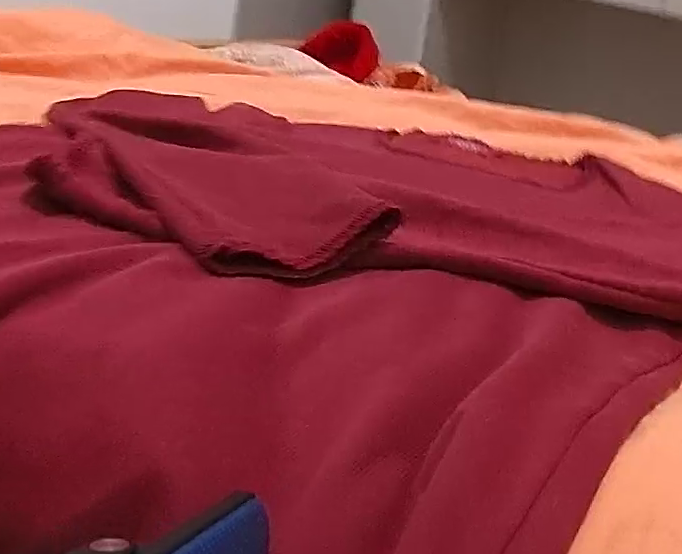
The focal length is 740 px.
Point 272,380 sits twenty-two centimetres from the camera.
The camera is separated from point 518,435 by twenty centimetres.
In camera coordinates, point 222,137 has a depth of forty-four centimetres.
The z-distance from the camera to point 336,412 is twenty-one centimetres.
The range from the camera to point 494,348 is twenty-five centimetres.
